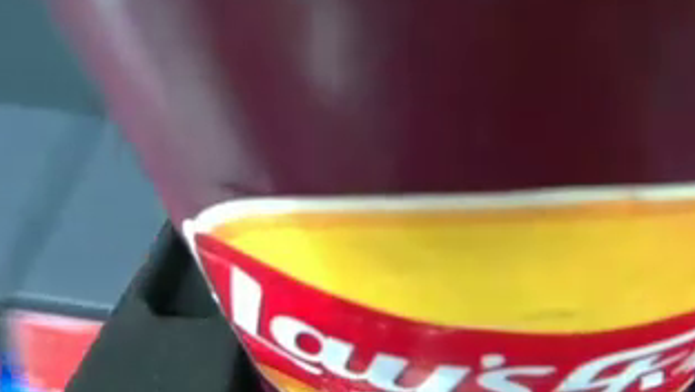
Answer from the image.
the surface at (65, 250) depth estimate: 14.5 in
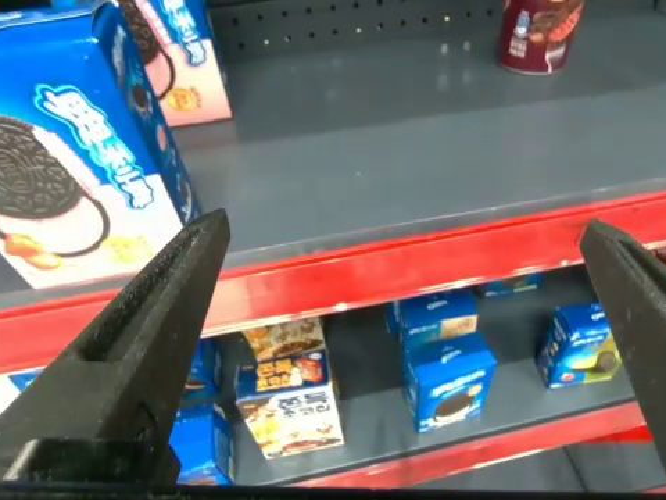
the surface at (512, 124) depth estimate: 13.6 in
